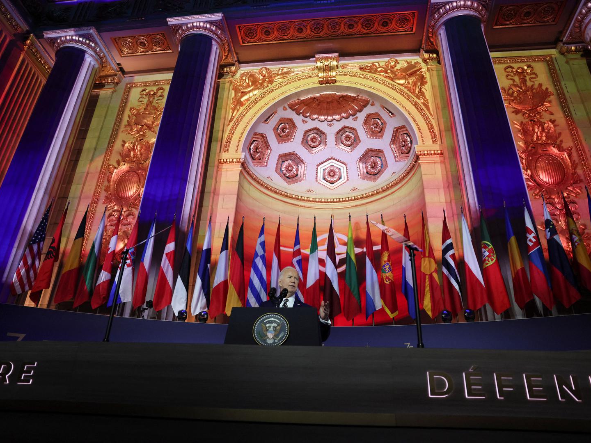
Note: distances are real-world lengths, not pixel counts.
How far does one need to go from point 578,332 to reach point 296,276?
3978mm

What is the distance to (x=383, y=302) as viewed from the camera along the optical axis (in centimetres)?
913

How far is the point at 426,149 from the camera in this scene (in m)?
11.6

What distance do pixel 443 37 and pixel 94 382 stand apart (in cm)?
1149

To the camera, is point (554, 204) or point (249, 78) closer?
point (554, 204)

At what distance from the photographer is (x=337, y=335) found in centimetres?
713

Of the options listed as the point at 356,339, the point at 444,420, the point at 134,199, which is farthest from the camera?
the point at 134,199

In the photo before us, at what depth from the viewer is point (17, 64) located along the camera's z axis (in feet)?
40.8

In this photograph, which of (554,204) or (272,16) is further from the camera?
(272,16)

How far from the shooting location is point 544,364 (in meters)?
3.15

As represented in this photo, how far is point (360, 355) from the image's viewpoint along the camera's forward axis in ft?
10.7

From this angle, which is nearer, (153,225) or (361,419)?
(361,419)

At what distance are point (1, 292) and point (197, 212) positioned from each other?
4.19 meters

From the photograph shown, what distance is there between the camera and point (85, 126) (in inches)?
517

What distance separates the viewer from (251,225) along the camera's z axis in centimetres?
1252

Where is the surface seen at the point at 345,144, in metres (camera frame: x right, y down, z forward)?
(1.53, -2.38, 14.55)

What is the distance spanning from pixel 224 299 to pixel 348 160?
709 centimetres

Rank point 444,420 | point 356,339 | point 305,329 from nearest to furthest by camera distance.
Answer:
point 444,420
point 305,329
point 356,339

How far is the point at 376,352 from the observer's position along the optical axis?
10.7 ft

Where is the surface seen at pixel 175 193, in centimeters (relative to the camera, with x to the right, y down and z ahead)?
(-254, -59, 995)

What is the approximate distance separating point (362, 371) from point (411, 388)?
33cm

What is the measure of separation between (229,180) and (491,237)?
6291mm

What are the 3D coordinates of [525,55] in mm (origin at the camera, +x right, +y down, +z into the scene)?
(6129, -4436, 12683)
